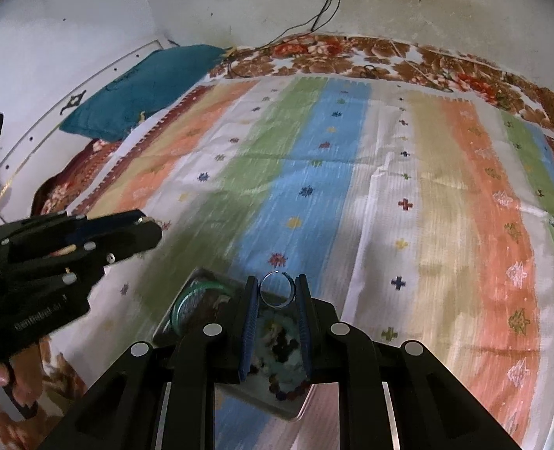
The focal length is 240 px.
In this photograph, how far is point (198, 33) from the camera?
2.733 feet

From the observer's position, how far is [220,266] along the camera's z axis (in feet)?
0.933

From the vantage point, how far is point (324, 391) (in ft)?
0.577

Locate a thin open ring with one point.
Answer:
[276,289]

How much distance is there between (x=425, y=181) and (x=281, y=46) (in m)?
0.815

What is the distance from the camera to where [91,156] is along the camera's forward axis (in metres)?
0.592

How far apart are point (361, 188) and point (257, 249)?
0.164m

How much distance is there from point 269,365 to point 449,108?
2.103 feet

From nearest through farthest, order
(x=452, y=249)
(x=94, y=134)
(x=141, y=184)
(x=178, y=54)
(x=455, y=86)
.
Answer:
(x=452, y=249) → (x=141, y=184) → (x=455, y=86) → (x=94, y=134) → (x=178, y=54)

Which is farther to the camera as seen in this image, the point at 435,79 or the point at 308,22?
the point at 308,22

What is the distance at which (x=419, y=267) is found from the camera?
0.766ft

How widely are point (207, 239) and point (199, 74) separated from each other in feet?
2.536

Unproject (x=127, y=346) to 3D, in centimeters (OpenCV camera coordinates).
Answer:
(-18.3, 14.7, 22.4)

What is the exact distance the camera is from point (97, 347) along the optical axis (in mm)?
224

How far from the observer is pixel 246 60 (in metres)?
0.771

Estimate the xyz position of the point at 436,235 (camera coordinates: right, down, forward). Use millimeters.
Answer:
(196, 13, 250)

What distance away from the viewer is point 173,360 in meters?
0.066

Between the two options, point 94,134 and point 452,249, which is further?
point 94,134
